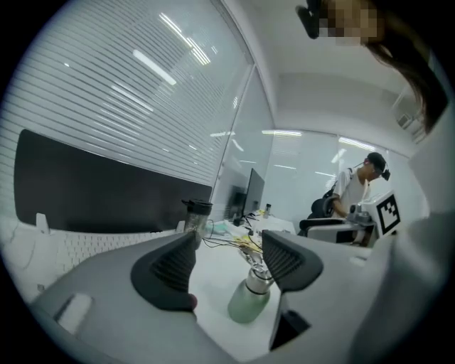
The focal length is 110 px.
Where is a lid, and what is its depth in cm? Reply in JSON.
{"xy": [196, 206], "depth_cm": 35.3}
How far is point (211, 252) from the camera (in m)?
0.385
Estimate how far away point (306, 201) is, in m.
1.432
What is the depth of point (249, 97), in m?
0.871
